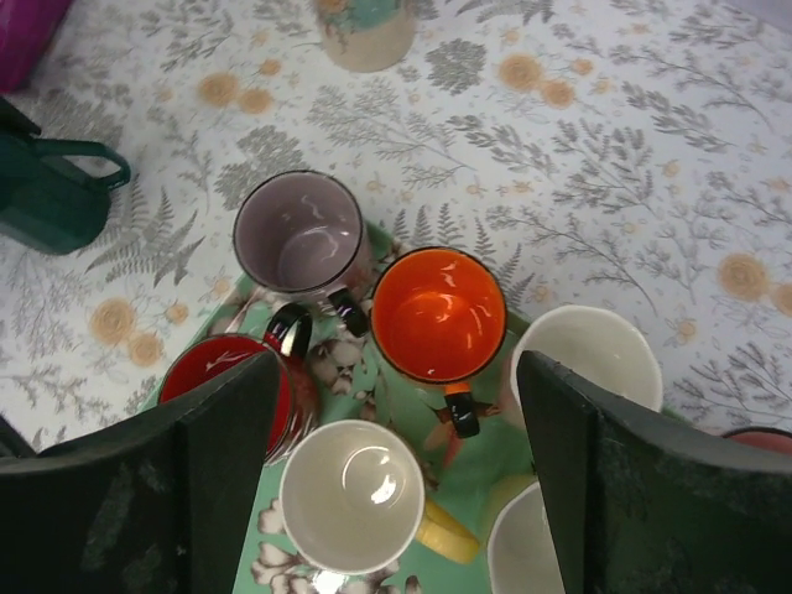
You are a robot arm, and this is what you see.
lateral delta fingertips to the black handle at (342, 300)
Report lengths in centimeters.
3.6 centimetres to the left, roughly.
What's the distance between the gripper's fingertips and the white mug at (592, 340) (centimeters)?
About 17.8 centimetres straight-line.
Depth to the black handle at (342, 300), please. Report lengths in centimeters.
The depth is 31.8 centimetres.
